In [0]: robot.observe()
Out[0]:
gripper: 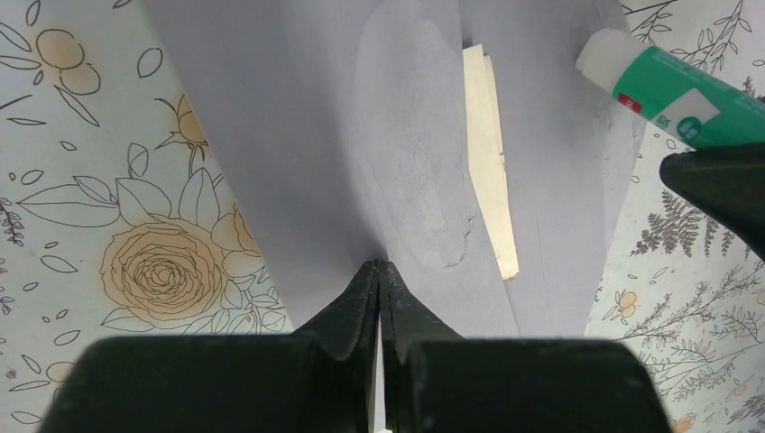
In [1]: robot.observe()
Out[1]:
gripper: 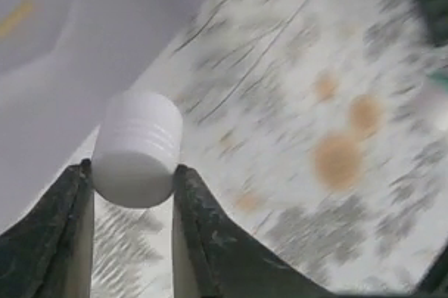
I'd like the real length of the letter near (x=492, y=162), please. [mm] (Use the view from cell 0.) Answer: approximately 93 mm
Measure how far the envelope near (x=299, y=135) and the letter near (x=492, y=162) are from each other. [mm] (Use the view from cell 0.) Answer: approximately 73 mm
